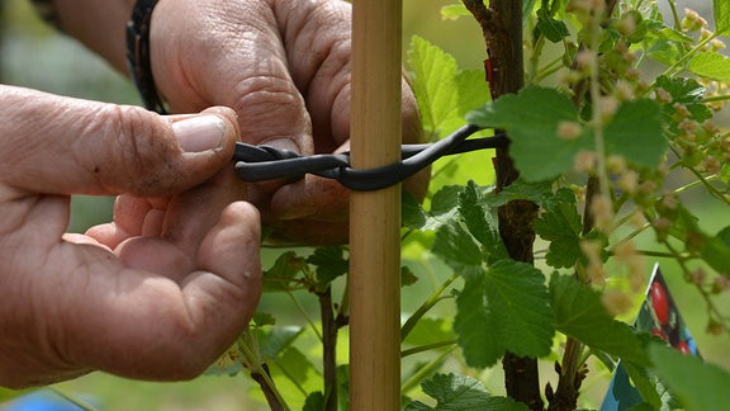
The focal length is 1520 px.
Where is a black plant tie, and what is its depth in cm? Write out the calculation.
Location: (340, 163)
Edges: (236, 170), (507, 142)
Apparent size = √((507 − 236)² + (170 − 142)²) = 272 px
Actual size ≈ 8.5 cm
Depth = focal length × actual size ÷ apparent size = 1520 × 8.5 ÷ 272 = 47.5 cm
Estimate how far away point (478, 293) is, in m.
0.435
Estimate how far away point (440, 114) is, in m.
0.617
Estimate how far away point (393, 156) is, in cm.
46.6
